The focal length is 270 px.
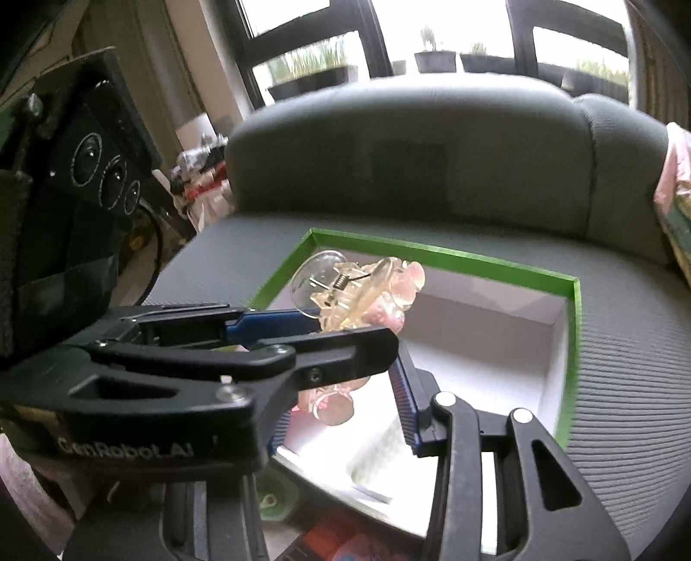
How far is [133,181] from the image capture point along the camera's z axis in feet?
0.301

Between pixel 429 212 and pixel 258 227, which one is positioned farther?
pixel 258 227

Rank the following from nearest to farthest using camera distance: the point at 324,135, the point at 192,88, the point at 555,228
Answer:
1. the point at 555,228
2. the point at 324,135
3. the point at 192,88

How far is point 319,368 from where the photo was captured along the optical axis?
0.239 ft

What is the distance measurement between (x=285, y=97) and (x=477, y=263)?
4.298 ft

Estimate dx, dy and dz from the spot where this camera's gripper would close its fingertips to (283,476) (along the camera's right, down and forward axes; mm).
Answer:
(-45, 101, 18)

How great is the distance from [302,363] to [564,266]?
33.7 centimetres

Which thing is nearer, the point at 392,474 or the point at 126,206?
the point at 126,206

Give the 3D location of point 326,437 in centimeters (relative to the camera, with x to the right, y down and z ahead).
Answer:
(-1.7, 13.2, 19.7)

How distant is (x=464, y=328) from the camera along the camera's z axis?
0.236 metres

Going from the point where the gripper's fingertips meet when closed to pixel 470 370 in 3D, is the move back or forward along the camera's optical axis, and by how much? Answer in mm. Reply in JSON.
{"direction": "forward", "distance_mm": 78}

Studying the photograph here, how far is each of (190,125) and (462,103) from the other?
3.451 feet

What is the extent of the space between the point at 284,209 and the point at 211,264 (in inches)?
7.88

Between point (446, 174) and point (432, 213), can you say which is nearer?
point (446, 174)

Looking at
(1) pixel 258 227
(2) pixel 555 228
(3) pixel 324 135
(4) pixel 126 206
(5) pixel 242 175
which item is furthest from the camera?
(5) pixel 242 175

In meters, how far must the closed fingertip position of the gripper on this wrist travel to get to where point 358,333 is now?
0.045

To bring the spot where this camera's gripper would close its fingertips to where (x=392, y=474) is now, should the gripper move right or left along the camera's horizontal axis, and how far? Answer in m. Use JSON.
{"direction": "right", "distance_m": 0.029}

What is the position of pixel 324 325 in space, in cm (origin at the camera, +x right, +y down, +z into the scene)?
(-1.0, 2.0, 12.3)

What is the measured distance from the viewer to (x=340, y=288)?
0.125 m

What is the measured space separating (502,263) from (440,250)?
5.7 cm

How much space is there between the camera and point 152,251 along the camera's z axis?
1.686 meters

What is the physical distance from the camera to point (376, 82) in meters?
0.407

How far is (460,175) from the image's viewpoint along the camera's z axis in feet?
1.161

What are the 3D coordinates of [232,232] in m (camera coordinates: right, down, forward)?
(-0.228, -0.099, 0.491)

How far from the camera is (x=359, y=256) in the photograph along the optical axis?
284mm

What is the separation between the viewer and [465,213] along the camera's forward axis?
378 mm

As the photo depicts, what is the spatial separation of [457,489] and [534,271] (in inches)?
7.83
